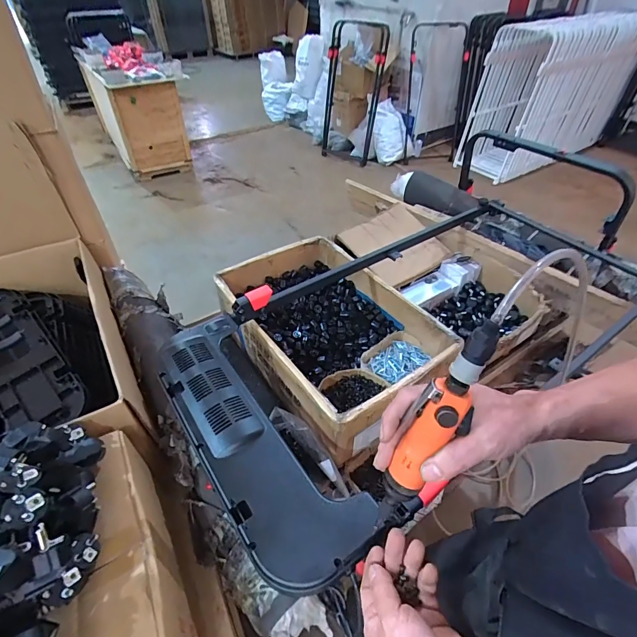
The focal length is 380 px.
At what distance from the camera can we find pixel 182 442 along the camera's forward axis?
0.612 m

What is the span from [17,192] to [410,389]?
35.90 inches

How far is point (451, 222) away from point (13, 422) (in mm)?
1052

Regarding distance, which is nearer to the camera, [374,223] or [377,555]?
[377,555]

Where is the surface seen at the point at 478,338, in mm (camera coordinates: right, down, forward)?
(133, 16, 315)

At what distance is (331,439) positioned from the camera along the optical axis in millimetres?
705

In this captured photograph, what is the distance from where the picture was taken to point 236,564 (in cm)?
50.3

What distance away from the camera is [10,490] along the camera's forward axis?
1.242 ft

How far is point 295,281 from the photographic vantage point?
1085 millimetres

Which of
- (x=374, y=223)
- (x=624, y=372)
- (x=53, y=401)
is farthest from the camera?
(x=374, y=223)

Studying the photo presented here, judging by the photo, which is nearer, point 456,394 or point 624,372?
point 456,394

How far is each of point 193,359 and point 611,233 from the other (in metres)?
1.062

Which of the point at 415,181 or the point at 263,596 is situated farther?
the point at 415,181

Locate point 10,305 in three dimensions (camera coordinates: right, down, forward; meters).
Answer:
(-0.661, -0.027, 0.812)

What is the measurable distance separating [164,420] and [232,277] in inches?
16.81

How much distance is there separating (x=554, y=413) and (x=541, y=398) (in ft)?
0.062

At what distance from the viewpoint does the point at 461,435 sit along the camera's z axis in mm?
353

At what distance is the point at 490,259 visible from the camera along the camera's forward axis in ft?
3.449

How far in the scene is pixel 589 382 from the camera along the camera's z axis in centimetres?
39.4

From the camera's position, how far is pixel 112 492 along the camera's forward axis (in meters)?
0.502

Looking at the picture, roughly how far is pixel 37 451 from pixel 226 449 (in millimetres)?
230

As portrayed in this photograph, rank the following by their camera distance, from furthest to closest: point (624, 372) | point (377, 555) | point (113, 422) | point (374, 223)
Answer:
point (374, 223) → point (113, 422) → point (377, 555) → point (624, 372)

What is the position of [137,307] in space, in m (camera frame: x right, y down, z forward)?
(-0.405, -0.024, 0.847)
